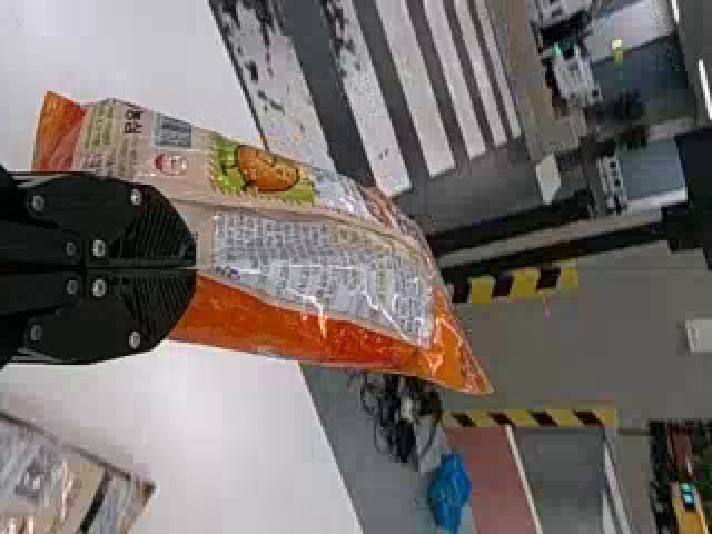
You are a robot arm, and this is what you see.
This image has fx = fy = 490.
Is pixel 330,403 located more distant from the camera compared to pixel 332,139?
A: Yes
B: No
B
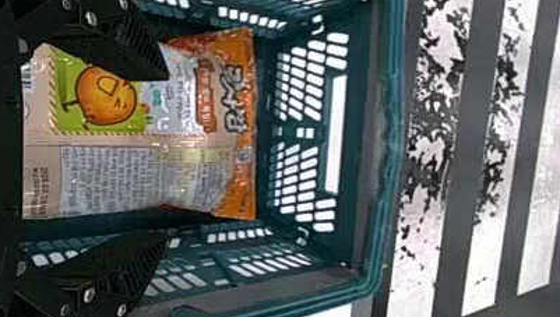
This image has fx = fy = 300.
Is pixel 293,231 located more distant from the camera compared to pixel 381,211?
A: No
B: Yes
B
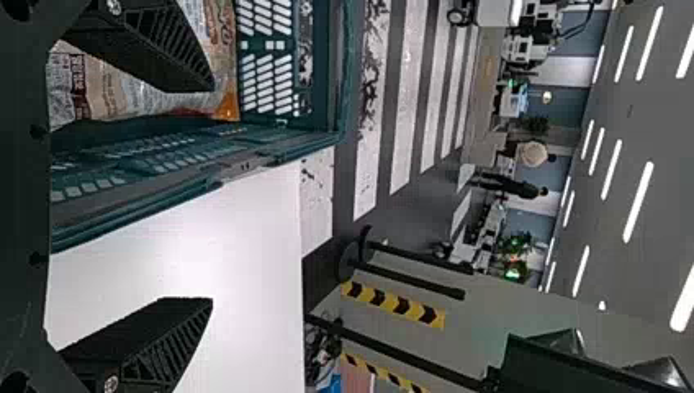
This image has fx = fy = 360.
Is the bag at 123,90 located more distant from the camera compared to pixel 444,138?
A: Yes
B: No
B
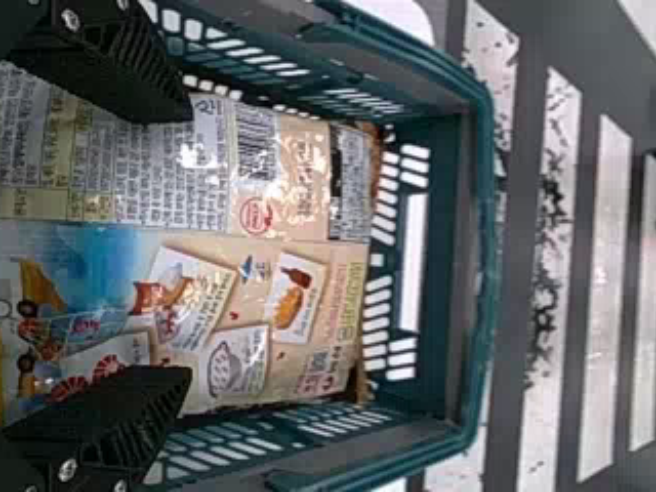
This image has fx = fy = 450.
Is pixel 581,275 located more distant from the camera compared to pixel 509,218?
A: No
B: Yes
B
